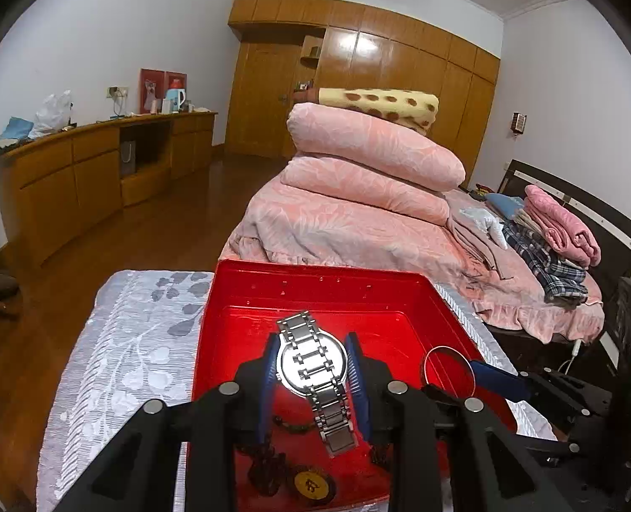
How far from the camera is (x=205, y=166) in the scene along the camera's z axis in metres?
2.426

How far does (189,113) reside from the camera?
1.770m

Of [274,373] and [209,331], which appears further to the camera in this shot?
[209,331]

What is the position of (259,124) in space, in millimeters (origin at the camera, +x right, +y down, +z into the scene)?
(-796, -1911, 3337)

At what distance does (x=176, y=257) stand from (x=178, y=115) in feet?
4.308

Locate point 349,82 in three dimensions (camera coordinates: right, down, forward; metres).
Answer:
(0.411, -2.097, 2.585)

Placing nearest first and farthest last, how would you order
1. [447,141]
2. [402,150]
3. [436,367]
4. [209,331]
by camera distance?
[209,331] → [436,367] → [402,150] → [447,141]

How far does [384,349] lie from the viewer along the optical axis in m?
0.277

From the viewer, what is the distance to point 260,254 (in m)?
0.731

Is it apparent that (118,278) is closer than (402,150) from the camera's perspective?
Yes

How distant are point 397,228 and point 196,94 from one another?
293.0cm

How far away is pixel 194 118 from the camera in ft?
6.193

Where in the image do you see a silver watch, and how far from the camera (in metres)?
[315,365], 0.101 metres

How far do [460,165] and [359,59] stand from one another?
103.11 inches

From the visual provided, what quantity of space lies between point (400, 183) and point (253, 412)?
2.929 feet

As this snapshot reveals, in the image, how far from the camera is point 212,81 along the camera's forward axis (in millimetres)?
2582

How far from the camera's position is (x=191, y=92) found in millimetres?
2258

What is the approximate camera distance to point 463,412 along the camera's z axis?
0.190ft
